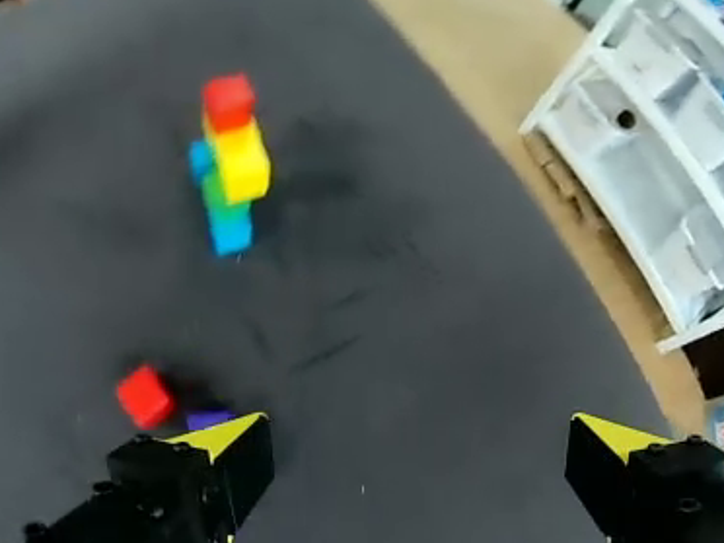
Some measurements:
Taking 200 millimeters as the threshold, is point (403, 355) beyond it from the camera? Yes.
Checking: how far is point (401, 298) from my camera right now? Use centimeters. 36.0 centimeters.
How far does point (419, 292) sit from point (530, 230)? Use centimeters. 16.2 centimeters.
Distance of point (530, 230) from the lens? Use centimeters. 42.9 centimeters.
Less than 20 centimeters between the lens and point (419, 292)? No.
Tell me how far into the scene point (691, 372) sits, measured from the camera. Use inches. 50.8 inches.
